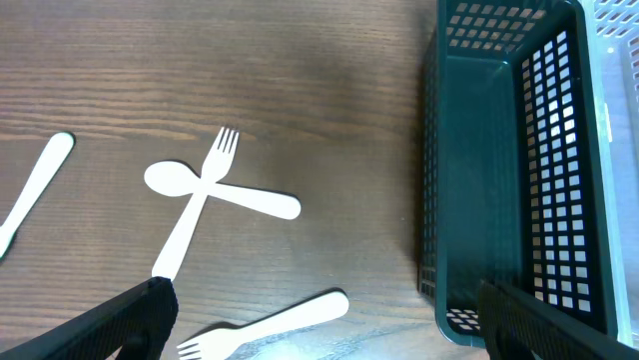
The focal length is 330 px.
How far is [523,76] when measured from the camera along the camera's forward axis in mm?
342

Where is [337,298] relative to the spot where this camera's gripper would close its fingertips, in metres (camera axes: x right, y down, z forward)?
(0.016, 0.076, 0.208)

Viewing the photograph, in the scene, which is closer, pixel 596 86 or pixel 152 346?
pixel 152 346

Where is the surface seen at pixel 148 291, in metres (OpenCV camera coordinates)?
(-0.046, 0.029, 0.085)

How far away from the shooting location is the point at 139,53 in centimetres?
35.6

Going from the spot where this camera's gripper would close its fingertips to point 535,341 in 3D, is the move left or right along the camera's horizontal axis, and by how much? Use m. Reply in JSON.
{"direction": "right", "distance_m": 0.045}

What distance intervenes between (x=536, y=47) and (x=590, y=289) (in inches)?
9.20

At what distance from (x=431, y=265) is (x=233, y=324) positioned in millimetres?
187

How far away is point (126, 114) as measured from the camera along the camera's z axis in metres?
0.340

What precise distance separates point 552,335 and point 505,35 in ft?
1.152

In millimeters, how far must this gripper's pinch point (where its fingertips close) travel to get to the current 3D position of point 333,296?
222

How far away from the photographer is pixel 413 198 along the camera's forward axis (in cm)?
32.9

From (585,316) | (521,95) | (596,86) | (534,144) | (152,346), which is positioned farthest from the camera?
(521,95)

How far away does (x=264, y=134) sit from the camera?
33.9cm

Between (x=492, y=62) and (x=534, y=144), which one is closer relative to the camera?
(x=534, y=144)

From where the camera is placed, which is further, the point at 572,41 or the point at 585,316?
the point at 572,41

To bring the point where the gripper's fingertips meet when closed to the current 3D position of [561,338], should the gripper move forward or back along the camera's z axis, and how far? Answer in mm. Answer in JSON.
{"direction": "back", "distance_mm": 34}

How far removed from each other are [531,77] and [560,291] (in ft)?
0.683

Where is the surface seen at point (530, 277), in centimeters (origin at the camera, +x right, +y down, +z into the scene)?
(19.7, 9.1, 30.3)

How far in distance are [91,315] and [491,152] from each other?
0.360 meters

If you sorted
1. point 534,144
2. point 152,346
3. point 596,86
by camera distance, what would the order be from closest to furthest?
point 152,346 < point 596,86 < point 534,144

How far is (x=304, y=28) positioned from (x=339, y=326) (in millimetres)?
318

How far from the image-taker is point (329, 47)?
0.364 meters

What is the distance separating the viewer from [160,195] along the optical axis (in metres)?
0.322

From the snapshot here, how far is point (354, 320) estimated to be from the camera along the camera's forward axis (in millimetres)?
302

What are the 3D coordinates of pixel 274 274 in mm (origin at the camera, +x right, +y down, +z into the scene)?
(-46, 89, 309)

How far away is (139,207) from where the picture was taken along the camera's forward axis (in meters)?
0.319
